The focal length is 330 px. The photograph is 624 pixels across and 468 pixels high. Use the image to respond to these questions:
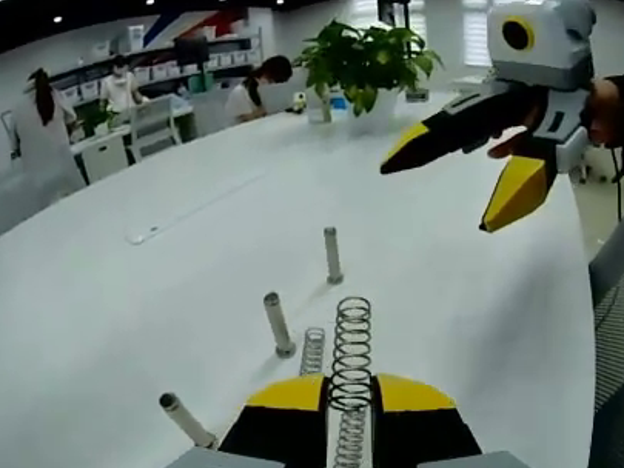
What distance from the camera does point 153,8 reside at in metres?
4.333

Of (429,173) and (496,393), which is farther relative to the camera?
(429,173)

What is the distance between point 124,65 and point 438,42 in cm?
537.0

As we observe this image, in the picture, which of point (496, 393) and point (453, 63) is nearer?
point (496, 393)

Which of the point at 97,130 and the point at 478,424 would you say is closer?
the point at 478,424

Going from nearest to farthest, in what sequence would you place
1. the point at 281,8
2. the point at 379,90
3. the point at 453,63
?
the point at 379,90 < the point at 453,63 < the point at 281,8

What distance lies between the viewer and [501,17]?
0.161 meters

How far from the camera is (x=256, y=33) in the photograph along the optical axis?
19.263 feet

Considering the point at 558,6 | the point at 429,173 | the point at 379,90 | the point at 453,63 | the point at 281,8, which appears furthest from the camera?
the point at 281,8

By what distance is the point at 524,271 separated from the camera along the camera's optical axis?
28.1cm

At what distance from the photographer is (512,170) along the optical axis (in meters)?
0.151

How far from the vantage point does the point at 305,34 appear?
6054 millimetres

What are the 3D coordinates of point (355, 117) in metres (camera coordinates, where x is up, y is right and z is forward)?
(0.325, 0.115, 0.864)

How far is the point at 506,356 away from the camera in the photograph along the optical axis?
203 millimetres

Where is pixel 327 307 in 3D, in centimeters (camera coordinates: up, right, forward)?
(-6.6, 1.3, 29.1)

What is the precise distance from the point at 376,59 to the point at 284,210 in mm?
517

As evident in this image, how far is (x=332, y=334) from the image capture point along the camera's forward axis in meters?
0.260

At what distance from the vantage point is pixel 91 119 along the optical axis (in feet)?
8.968

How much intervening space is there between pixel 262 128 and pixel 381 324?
1052 mm

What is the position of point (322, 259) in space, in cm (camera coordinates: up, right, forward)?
(-2.8, 1.2, 36.0)

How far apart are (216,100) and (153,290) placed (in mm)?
2264

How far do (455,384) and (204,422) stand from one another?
0.591 ft

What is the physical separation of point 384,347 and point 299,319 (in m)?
0.080
